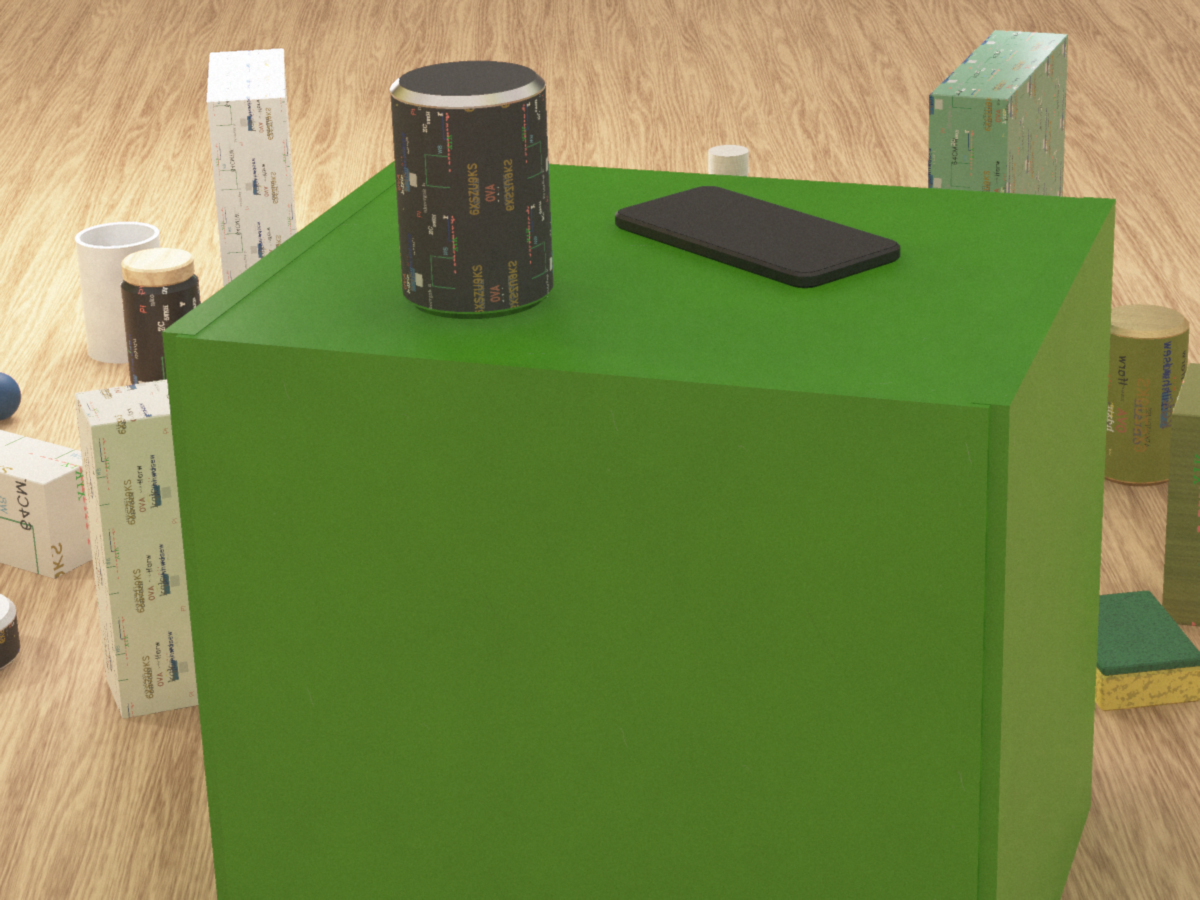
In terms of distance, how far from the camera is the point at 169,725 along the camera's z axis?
1.74 metres

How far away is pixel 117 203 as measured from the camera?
278.4 cm

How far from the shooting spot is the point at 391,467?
4.293 ft

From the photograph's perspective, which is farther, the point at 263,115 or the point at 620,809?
the point at 263,115

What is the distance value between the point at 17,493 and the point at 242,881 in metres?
0.59

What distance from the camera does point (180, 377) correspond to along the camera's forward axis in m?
1.33

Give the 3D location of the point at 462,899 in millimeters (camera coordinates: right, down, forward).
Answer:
(-69, 226, 1390)

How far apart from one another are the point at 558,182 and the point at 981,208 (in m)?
0.24

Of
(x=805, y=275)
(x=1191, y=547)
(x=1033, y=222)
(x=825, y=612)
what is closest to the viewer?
(x=825, y=612)

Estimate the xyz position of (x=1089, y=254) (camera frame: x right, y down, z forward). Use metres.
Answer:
(0.247, -0.099, 1.396)

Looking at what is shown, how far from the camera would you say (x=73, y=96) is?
317.7 cm

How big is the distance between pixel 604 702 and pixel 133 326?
103.7 cm

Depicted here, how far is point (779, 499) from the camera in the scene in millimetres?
1251

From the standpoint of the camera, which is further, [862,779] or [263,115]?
[263,115]

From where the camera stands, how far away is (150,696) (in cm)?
175.2

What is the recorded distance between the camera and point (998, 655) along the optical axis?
49.18 inches

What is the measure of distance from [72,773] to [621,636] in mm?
520
